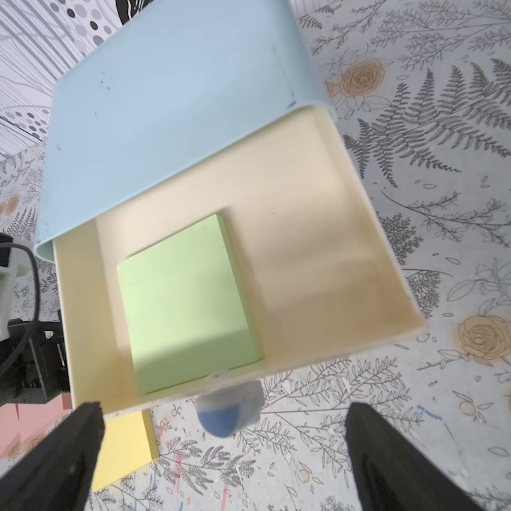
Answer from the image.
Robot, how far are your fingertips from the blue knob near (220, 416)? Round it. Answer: 1 in
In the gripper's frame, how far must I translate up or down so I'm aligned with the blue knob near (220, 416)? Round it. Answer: down: 1 in
